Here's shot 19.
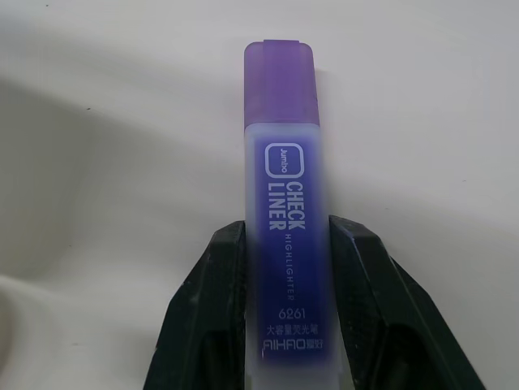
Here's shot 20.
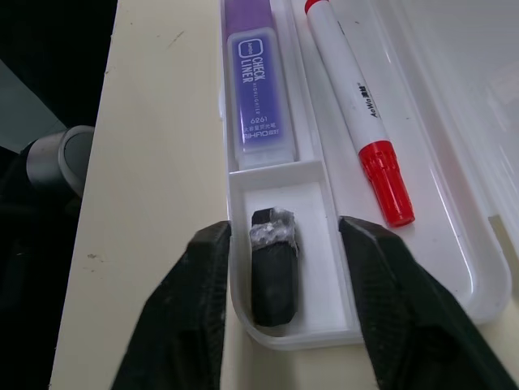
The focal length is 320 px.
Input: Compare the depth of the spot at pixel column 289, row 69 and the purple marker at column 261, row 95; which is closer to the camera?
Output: The purple marker at column 261, row 95, I think.
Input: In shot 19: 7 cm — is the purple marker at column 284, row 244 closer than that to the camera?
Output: nope
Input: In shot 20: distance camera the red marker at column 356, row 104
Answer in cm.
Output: 14.2 cm from the camera.
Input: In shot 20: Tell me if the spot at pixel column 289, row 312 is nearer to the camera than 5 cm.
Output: nope
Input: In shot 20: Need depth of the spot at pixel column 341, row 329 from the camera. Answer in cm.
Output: Approximately 11.5 cm.
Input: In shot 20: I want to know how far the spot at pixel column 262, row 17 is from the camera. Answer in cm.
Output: The camera is 16.6 cm from the spot at pixel column 262, row 17.
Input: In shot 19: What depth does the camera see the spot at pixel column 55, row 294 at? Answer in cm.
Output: I'd say 10.3 cm.
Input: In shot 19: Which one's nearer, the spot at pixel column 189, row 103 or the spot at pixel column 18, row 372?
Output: That's the spot at pixel column 18, row 372.
